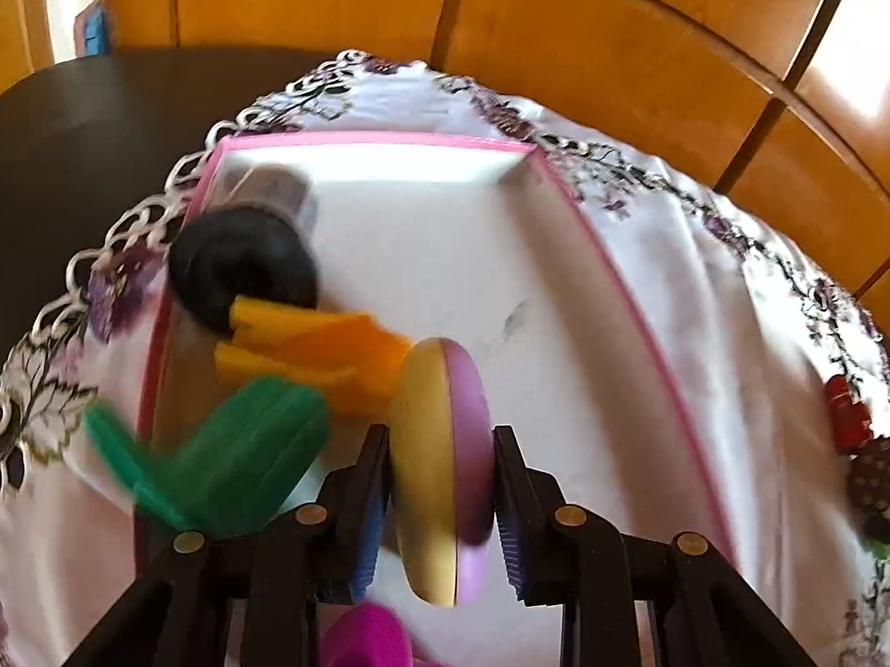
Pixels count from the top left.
In this picture, how far from the camera is the pink-rimmed tray at (376, 138)? Report lengths in millimeters. Digits only.
211
In this picture, how far from the camera is the yellow-and-purple disc at (442, 464)? Report lengths in millimeters. Digits only.
88
Can I get the width of the yellow-and-purple disc at (442, 464)? Report lengths in millimeters. Digits only.
25
